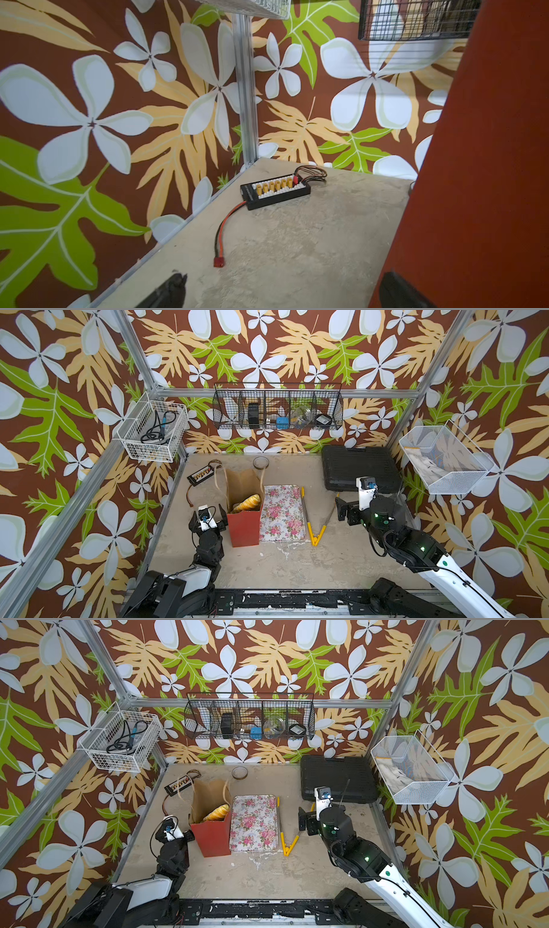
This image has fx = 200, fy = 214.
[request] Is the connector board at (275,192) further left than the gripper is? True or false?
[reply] True.
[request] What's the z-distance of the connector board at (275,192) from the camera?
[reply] It's about 41.2 cm away.
